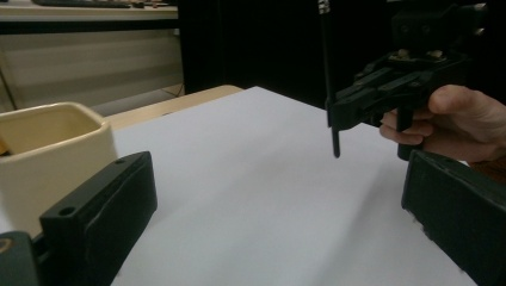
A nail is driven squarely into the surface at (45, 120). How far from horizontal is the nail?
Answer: Approx. 2 degrees.
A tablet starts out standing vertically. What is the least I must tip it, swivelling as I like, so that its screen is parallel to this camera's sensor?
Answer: Approx. 31 degrees.
